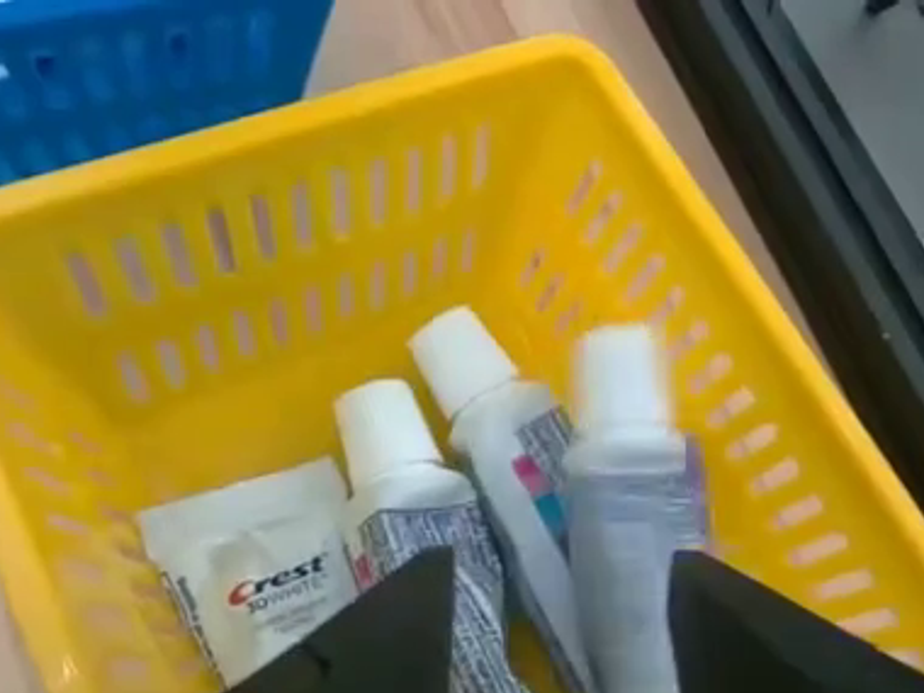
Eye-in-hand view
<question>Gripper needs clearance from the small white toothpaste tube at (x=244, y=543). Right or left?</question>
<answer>Right</answer>
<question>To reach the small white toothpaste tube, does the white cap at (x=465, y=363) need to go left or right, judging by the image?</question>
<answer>Left</answer>
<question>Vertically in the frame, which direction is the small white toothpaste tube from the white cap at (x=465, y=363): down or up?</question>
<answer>Down</answer>
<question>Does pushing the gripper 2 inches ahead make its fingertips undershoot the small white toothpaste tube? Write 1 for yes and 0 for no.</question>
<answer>0</answer>
